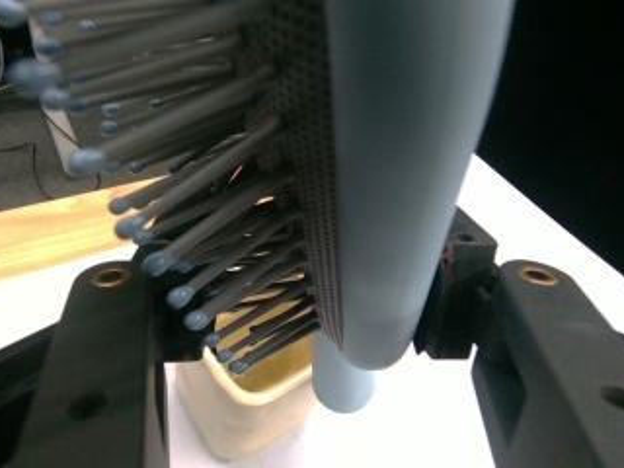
Input: camera to the brush at 402,176 distance pls
Answer in meters. It may not be in the frame, in which case answer "can't see it".
Output: 0.056
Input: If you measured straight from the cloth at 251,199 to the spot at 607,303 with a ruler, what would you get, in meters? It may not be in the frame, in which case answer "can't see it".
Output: can't see it
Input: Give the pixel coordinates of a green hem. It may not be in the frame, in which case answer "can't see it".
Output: can't see it
Input: Depth reading at the spot at 147,348, in meters?
Output: 0.062
